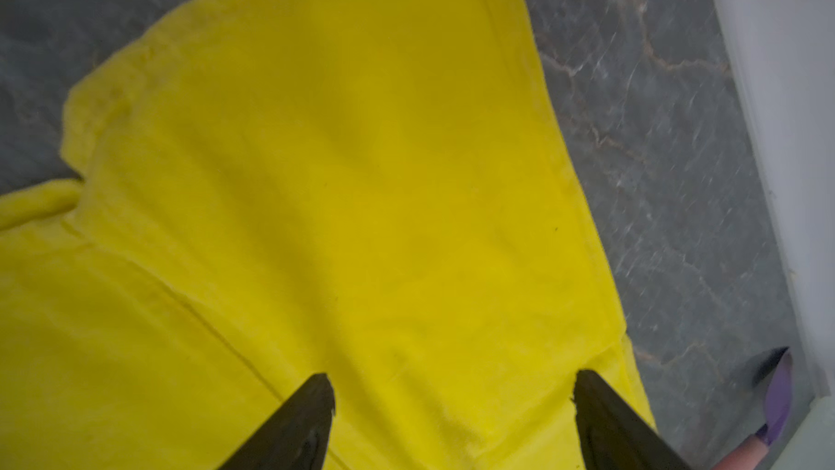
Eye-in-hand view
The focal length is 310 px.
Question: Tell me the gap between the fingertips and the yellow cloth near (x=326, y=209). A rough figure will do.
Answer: 0.10 m

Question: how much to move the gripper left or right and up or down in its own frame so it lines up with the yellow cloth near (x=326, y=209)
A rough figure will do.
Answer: left by 0.06 m, up by 0.02 m

